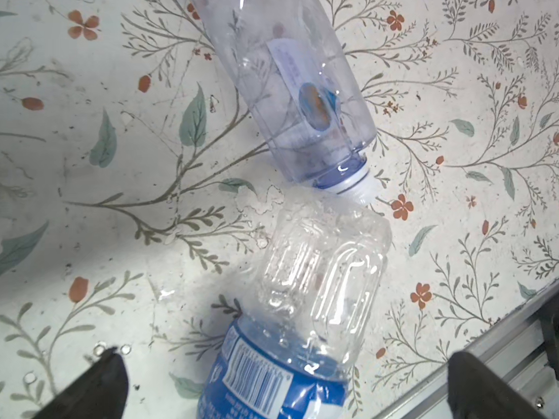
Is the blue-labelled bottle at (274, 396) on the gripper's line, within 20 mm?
No
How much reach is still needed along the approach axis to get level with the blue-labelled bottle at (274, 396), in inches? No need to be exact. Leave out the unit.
1
